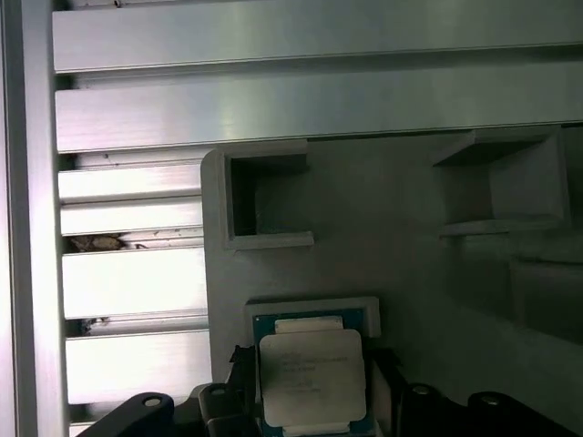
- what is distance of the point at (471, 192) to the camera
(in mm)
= 168
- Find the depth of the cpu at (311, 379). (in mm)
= 147
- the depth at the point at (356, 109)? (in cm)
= 17.4
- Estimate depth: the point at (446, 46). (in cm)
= 17.7
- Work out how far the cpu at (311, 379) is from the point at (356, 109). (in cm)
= 12.4
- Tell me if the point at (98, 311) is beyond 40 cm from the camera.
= no
